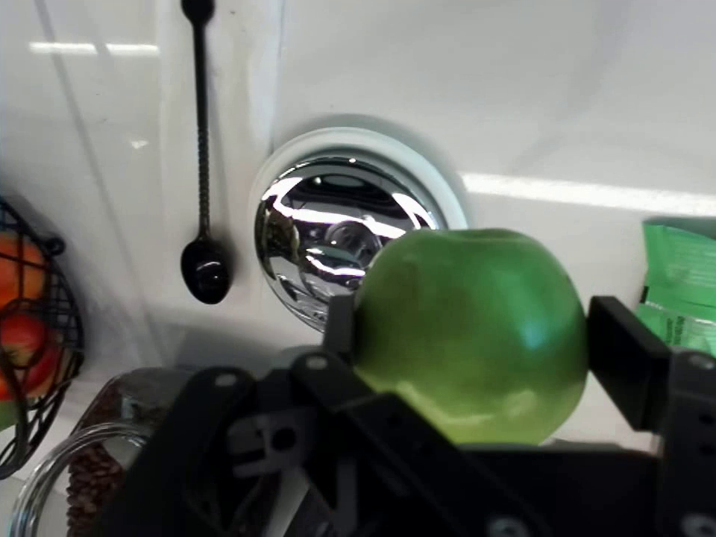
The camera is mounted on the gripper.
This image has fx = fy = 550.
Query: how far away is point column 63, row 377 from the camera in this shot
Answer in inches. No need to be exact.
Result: 19in or so.
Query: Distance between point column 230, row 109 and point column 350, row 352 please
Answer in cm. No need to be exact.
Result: Roughly 26cm.
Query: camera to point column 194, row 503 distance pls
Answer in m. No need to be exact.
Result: Looks like 0.08m.
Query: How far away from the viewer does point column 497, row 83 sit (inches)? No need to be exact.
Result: Somewhere near 11in.
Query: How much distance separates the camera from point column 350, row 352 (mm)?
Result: Somewhere near 130mm.
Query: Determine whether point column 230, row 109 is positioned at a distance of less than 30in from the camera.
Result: yep
